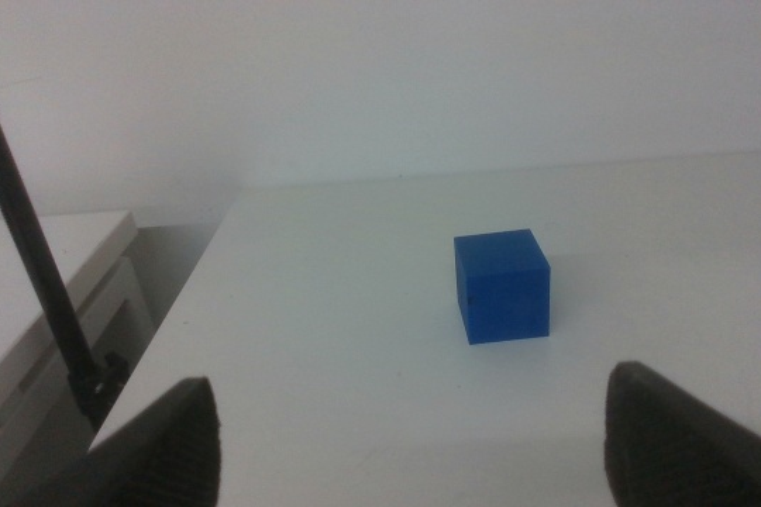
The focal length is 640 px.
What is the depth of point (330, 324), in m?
0.439
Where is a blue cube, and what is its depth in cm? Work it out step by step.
Position in the image: (503, 288)
Endpoints: (498, 232), (509, 340)
Size in pixels = √((509 − 498)² + (340 − 232)²) = 109 px
Real size ≈ 6.9 cm
Depth = focal length × real size ÷ size in pixels = 640 × 6.9 ÷ 109 = 40.5 cm
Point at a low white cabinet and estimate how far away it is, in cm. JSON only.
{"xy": [31, 296], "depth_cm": 51.3}
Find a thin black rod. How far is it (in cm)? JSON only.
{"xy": [16, 211], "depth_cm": 43.6}
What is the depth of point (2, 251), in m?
0.596
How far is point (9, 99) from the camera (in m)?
0.629
